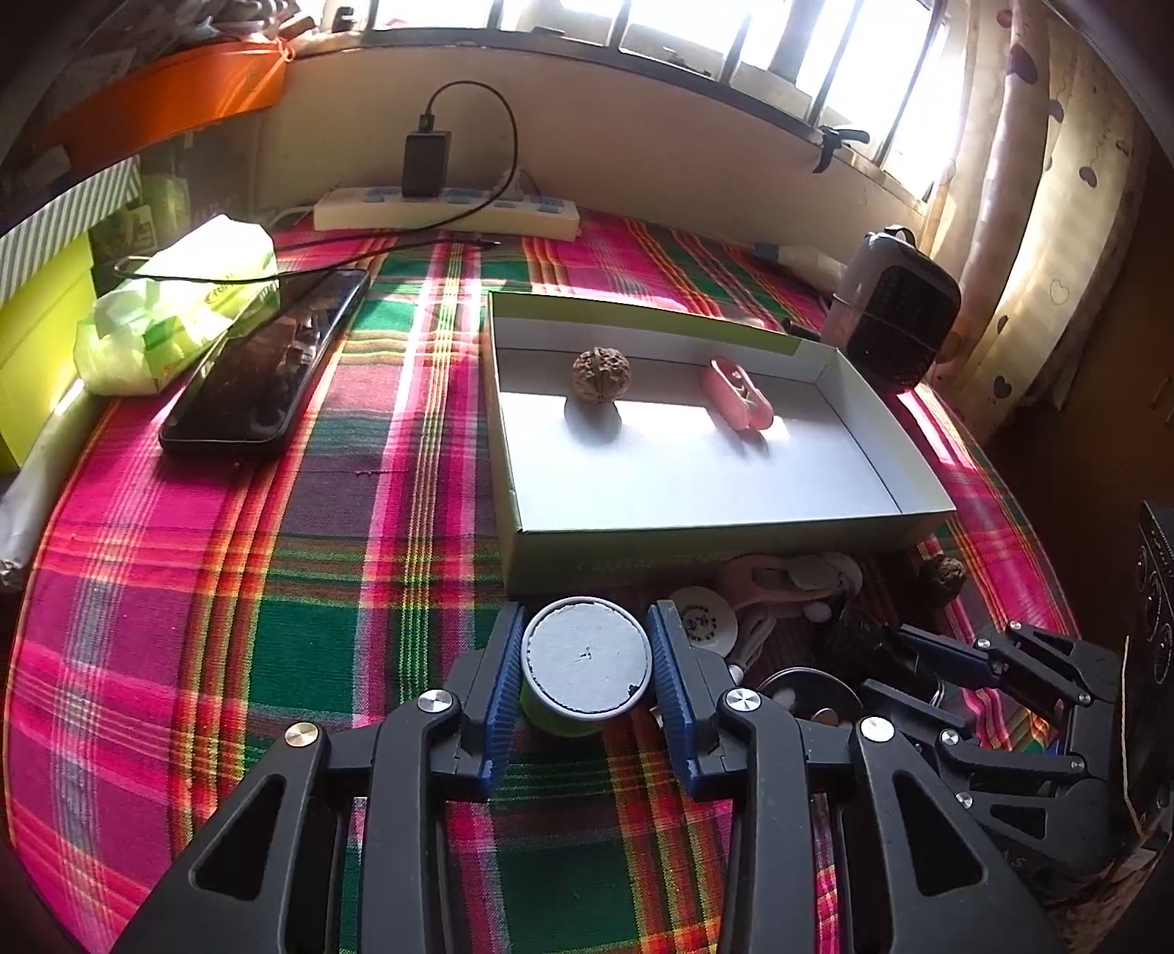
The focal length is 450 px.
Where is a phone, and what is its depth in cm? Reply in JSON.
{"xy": [246, 395], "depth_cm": 16.3}
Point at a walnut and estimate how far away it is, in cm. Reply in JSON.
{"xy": [601, 372], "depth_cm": 20.1}
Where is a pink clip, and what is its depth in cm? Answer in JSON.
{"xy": [727, 385], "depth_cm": 23.1}
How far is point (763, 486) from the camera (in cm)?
21.2
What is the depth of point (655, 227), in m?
0.481
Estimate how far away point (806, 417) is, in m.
0.265
